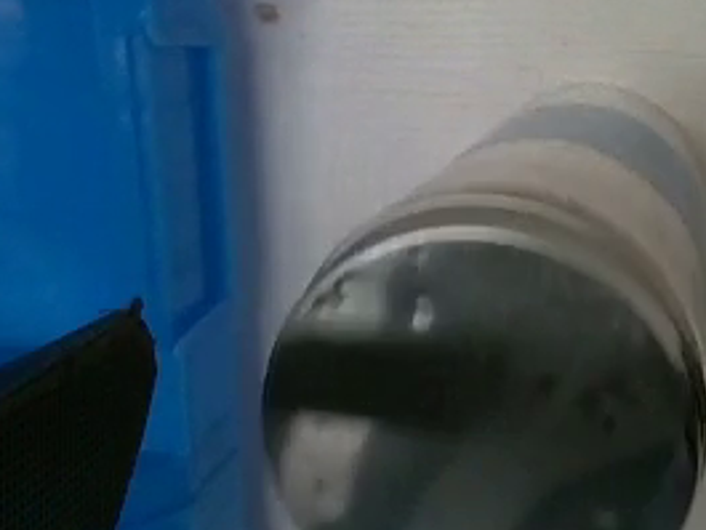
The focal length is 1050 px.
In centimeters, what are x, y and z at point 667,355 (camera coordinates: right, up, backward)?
(3.8, -1.1, -12.2)

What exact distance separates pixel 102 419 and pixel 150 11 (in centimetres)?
12.0

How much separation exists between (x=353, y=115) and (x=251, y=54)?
32mm

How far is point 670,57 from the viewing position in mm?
251

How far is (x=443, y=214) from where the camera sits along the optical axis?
13.1cm

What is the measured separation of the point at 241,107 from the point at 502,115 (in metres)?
0.072

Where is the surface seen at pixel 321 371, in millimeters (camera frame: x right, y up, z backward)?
(-4, -13, -136)

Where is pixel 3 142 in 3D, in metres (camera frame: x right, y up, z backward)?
(-0.099, 0.036, -0.316)

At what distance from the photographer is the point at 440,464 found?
0.133 m

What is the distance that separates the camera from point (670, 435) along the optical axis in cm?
12.3

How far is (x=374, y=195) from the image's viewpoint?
0.286m

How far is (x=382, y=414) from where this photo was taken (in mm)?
134

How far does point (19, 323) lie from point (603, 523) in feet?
0.796

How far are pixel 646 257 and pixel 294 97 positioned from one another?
0.555 ft

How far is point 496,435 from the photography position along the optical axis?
13.0cm

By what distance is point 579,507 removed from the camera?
0.129m

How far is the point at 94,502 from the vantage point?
13.7 cm
